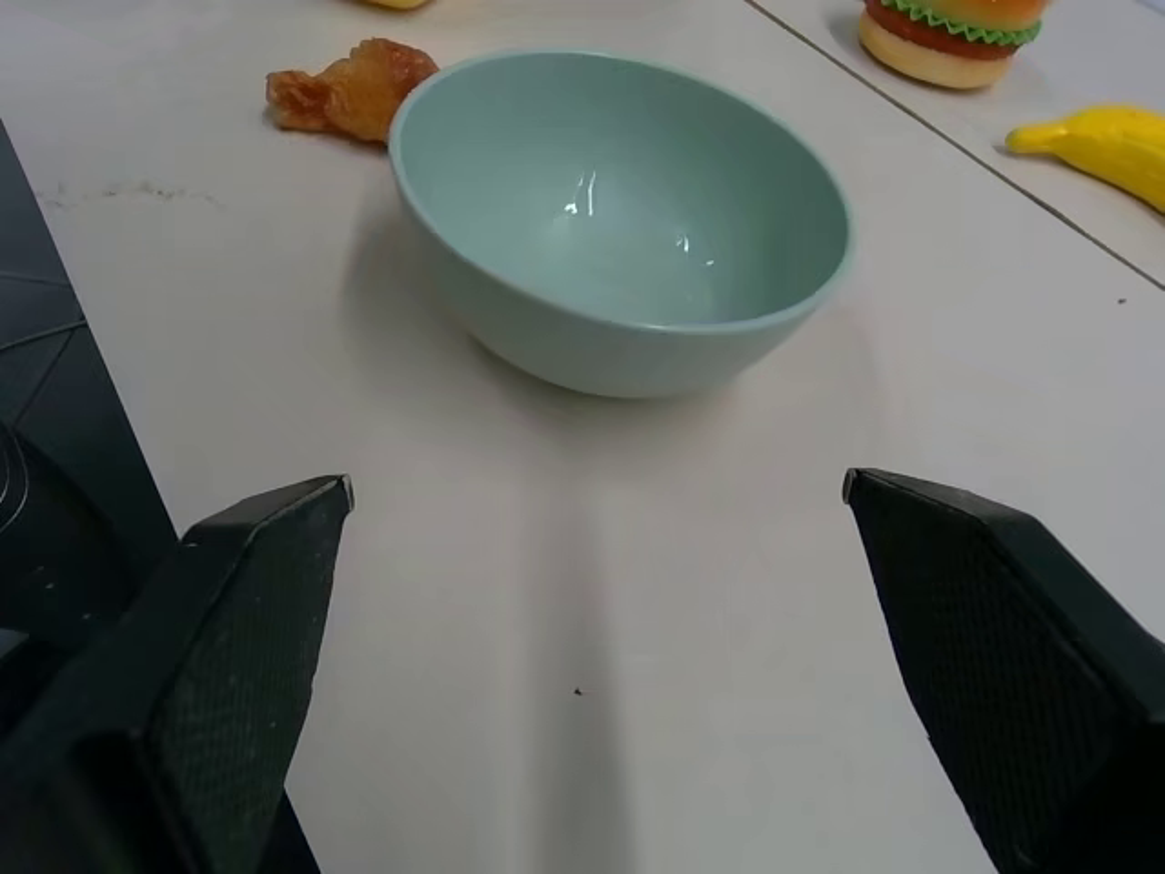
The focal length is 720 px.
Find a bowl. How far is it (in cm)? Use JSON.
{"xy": [628, 228], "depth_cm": 26.1}
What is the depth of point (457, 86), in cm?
23.2
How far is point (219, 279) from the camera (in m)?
0.23
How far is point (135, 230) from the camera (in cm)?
24.4
